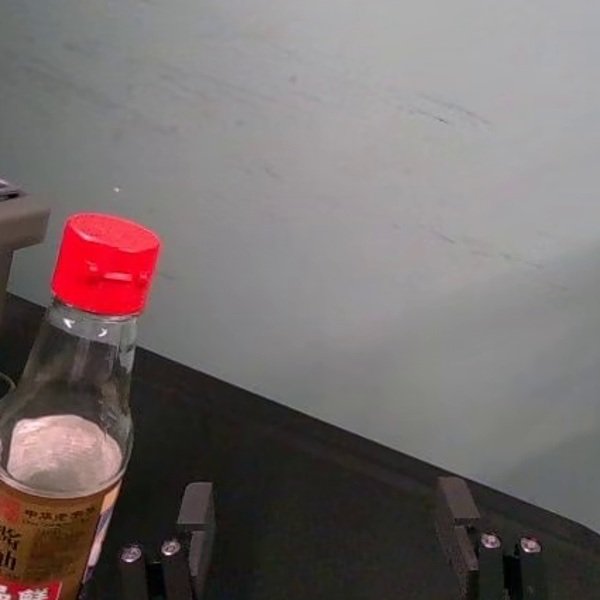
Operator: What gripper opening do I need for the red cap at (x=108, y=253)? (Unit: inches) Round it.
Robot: Looks like 1 inch.
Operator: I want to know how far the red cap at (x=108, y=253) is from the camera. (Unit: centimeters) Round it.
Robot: I'd estimate 16 centimeters.
